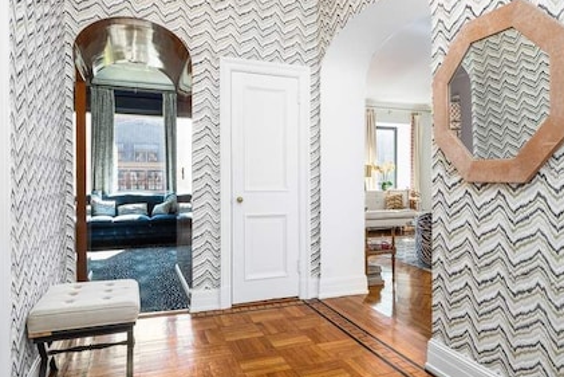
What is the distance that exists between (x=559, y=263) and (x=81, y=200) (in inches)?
128

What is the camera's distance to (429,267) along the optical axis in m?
4.55

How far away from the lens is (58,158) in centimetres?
278

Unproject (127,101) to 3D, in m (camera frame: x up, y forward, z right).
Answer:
(1.61, 7.48, -2.82)

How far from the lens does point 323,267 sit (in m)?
3.58

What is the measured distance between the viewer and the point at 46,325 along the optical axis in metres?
1.91

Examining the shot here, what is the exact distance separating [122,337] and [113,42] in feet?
8.75

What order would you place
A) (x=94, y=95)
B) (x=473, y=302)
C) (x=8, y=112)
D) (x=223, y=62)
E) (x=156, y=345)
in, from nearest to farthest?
(x=8, y=112) < (x=473, y=302) < (x=156, y=345) < (x=223, y=62) < (x=94, y=95)

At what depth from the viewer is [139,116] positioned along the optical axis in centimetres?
762

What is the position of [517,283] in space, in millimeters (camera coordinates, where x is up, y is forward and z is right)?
(-423, 1720, 1052)

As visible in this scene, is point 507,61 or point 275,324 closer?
point 507,61

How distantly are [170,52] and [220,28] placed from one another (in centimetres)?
75

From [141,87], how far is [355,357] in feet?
21.3

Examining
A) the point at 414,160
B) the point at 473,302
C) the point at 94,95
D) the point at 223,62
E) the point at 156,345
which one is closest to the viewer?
the point at 473,302

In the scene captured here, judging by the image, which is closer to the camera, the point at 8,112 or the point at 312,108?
the point at 8,112

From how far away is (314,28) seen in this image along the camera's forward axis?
362 cm

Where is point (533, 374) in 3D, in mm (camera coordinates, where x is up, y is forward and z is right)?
(-788, 1644, 1069)

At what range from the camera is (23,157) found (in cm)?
188

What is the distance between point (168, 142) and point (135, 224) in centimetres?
195

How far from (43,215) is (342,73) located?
2590mm

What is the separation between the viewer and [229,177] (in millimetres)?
3365

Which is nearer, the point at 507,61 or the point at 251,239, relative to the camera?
the point at 507,61

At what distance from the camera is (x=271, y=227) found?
3.51m
